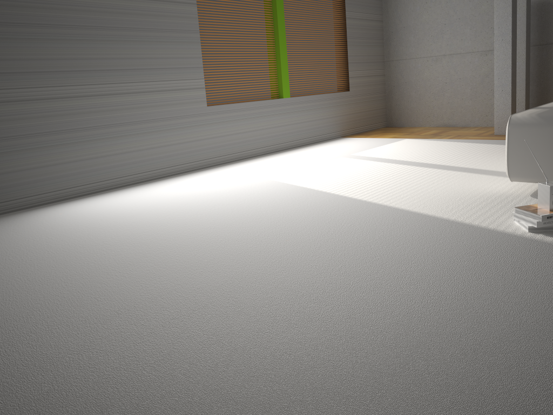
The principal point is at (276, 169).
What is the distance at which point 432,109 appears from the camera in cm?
753

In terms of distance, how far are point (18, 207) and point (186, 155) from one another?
5.60ft

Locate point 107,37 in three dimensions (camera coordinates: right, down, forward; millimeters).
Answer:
(-1521, -1191, 4301)

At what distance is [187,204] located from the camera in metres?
3.59

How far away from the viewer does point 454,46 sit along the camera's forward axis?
7.13 m

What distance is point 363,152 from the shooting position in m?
5.47

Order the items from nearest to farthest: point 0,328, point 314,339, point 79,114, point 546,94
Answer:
1. point 314,339
2. point 0,328
3. point 79,114
4. point 546,94

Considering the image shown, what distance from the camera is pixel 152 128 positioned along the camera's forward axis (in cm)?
470

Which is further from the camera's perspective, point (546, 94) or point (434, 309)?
point (546, 94)

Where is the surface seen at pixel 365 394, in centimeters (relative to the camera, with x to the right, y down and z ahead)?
(23, 60, 126)

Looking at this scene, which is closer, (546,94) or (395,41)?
(546,94)

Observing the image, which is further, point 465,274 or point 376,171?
point 376,171

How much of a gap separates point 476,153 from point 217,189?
2642 mm

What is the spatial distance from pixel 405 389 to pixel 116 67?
3907mm

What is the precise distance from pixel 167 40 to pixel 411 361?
13.5 ft

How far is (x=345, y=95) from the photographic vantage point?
7.14 m

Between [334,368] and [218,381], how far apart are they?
336 millimetres

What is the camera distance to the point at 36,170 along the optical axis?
12.8ft

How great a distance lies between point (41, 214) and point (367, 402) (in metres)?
3.17

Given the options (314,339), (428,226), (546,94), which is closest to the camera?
(314,339)

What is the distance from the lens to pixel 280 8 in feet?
19.6

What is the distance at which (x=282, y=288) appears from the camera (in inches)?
77.3

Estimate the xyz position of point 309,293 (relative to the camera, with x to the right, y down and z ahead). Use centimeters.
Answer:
(13, 49, 190)
